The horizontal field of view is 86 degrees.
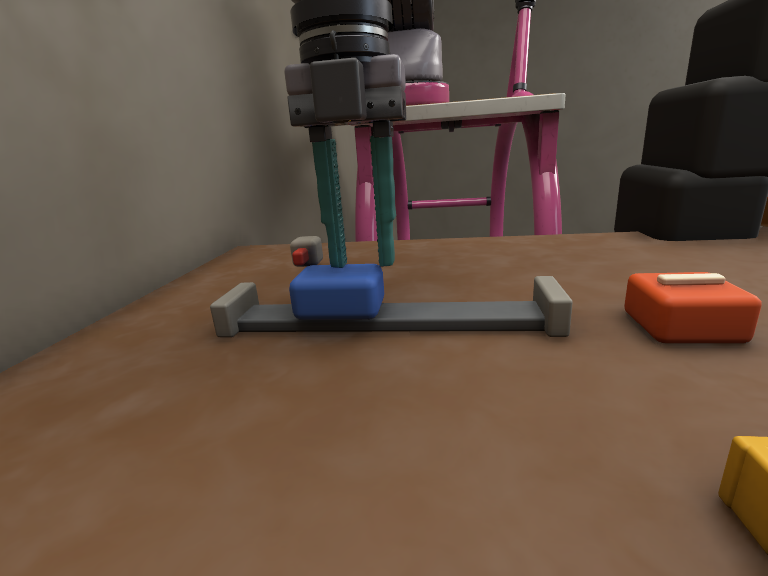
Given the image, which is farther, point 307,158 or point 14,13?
point 307,158

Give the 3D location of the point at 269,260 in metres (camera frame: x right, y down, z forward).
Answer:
(-0.157, -0.038, 0.562)

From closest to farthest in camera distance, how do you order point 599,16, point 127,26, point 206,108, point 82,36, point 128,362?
1. point 128,362
2. point 82,36
3. point 127,26
4. point 206,108
5. point 599,16

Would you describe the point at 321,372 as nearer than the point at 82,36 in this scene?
Yes

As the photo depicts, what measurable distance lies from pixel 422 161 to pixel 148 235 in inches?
124.78

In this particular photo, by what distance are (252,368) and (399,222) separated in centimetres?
126.8

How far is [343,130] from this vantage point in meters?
1.392

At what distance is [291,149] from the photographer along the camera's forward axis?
90.7cm

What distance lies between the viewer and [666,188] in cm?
50.7

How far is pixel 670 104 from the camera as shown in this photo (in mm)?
538

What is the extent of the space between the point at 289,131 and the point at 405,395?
80.0cm

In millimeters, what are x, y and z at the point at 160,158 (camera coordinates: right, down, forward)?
(-264, -153, 484)

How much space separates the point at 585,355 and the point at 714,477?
0.347 ft

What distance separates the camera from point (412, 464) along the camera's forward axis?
7.56 inches

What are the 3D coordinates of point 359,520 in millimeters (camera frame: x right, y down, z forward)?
(-10, 94, 165)

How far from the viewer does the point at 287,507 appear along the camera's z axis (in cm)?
17.4

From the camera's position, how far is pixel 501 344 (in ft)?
0.968

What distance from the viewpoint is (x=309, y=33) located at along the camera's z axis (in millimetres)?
268

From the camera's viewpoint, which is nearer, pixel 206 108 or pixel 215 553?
pixel 215 553

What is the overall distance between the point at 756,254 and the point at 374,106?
45.2 centimetres

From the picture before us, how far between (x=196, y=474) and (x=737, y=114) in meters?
0.624

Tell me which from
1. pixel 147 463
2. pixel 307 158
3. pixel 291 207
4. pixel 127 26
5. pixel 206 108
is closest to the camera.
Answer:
pixel 147 463

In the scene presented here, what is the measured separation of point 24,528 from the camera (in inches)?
6.80
